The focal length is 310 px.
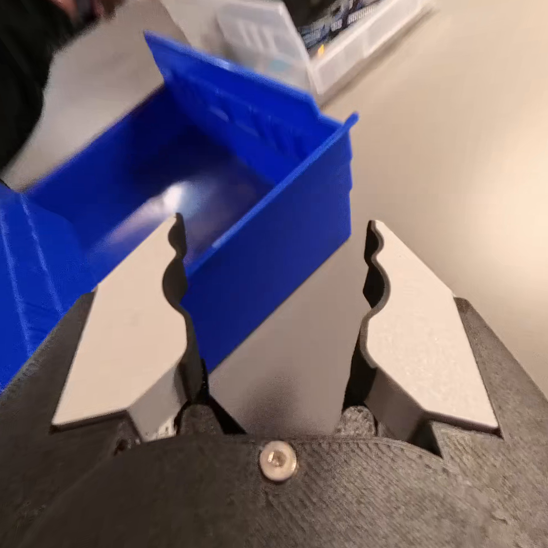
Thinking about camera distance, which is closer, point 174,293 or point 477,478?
point 477,478

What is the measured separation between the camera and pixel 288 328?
218 millimetres

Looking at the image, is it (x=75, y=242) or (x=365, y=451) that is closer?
(x=365, y=451)

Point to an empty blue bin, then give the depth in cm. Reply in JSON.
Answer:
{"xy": [301, 214], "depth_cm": 16.7}

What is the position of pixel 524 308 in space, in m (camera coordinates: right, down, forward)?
(0.142, 0.019, 0.175)

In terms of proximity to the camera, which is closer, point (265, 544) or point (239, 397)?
point (265, 544)

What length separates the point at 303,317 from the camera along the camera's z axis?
8.57 inches

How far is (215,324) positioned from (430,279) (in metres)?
0.122

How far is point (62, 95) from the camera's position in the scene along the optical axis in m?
0.557

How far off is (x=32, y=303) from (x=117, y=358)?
0.582 ft

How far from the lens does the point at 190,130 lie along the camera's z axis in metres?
0.365

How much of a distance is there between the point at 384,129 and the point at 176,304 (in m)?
0.248

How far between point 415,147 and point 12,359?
0.300m

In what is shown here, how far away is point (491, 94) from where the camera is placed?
24.2 centimetres

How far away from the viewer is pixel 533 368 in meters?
0.163

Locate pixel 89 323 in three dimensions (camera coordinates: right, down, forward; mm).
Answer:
(-47, 12, 82)

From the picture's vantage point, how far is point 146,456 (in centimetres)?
5.4

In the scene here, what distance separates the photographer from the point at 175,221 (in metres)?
0.124
